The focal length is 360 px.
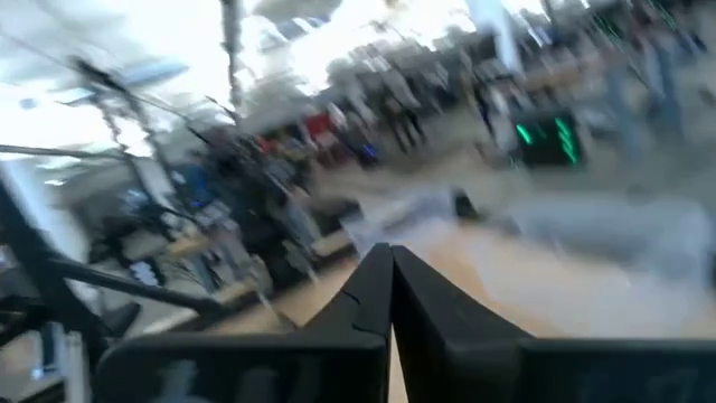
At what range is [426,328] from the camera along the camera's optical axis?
69 mm

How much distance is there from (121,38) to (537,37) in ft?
13.878

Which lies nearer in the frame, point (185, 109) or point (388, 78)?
point (185, 109)

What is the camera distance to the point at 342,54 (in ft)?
15.165

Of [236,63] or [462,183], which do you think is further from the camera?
[236,63]

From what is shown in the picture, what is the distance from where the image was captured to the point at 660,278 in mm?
359

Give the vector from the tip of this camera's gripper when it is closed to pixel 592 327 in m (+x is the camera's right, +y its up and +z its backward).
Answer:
(0.211, -0.102, -0.231)

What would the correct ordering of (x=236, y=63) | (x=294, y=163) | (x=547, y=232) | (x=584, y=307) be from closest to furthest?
(x=584, y=307) < (x=547, y=232) < (x=294, y=163) < (x=236, y=63)

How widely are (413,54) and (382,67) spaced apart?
0.426 meters

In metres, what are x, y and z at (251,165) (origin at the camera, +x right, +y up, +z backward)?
(-0.176, 0.057, -0.602)

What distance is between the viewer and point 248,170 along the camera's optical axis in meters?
0.600

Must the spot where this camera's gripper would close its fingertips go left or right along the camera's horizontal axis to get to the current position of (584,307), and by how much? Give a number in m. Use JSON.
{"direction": "right", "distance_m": 0.222}

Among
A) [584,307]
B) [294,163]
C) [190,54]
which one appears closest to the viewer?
[584,307]

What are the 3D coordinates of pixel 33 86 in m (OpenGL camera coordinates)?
(-3.188, 1.106, -3.547)

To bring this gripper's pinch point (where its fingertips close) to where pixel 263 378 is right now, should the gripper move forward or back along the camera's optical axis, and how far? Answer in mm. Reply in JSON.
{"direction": "back", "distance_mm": 73}

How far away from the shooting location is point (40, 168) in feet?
10.639

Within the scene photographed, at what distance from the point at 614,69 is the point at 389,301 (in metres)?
3.662

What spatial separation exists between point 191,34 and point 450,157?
345.0 centimetres

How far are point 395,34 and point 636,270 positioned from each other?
15.376 ft

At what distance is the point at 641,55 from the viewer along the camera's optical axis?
3118mm

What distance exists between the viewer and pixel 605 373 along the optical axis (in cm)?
3.5

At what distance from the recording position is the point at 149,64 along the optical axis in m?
3.941

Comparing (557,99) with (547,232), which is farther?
(557,99)

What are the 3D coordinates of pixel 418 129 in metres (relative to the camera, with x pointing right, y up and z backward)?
(0.821, 0.934, -4.844)

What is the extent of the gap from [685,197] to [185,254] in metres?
2.758

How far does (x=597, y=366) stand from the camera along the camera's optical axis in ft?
0.114

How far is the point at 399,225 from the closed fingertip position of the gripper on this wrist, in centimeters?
67.8
